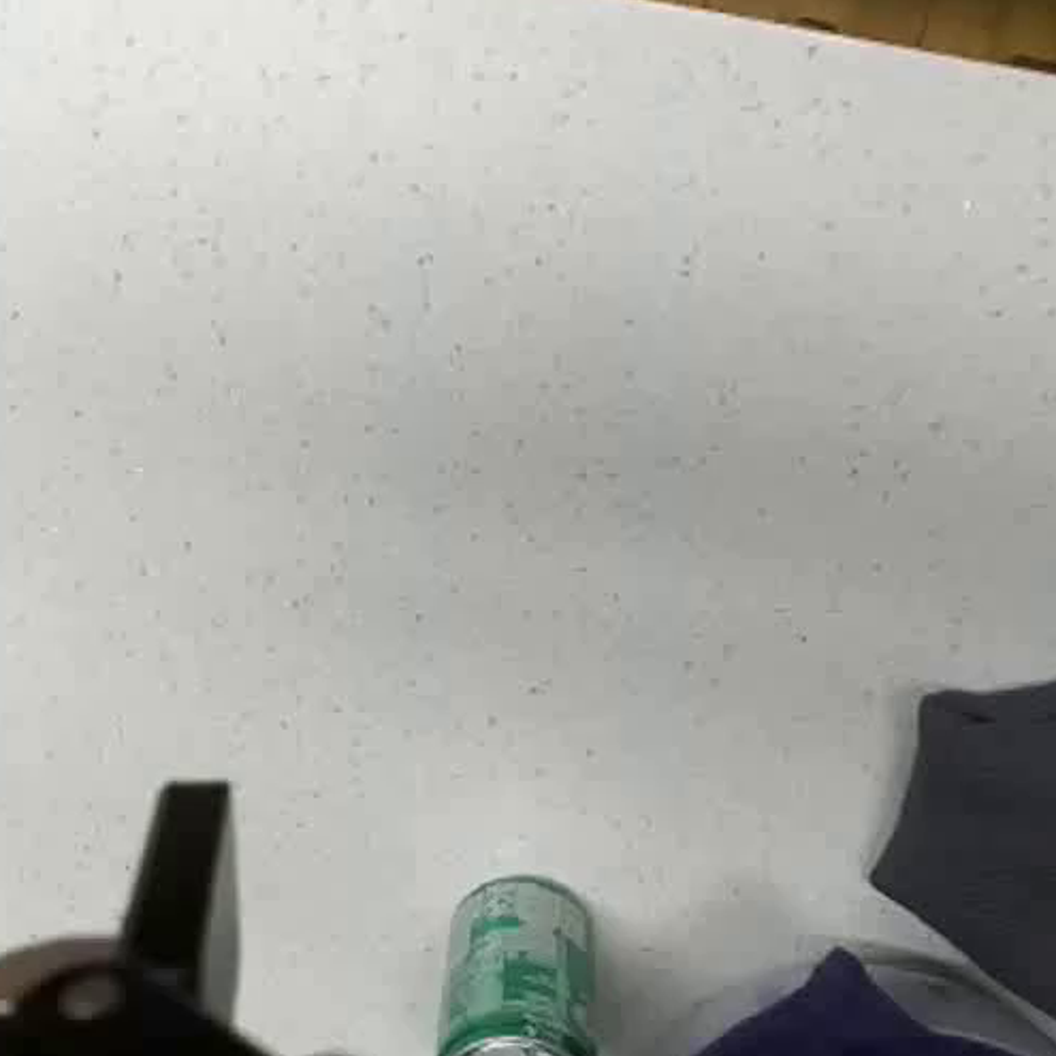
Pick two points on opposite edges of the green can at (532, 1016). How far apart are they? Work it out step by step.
Actual size ≈ 5.1 cm
Endpoints: (442, 1016), (589, 1016)
Apparent size = 589 - 442 = 147 px
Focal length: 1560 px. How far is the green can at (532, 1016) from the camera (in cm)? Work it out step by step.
Distance from the camera = focal length × actual size / apparent size = 1560 × 5.1 / 147 = 54.1 cm
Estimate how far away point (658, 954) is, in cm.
61.1
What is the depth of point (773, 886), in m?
0.594
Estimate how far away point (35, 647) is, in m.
0.592
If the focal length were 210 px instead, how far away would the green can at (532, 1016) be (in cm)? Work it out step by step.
Distance from the camera = focal length × actual size / apparent size = 210 × 5.1 / 147 = 7.3 cm
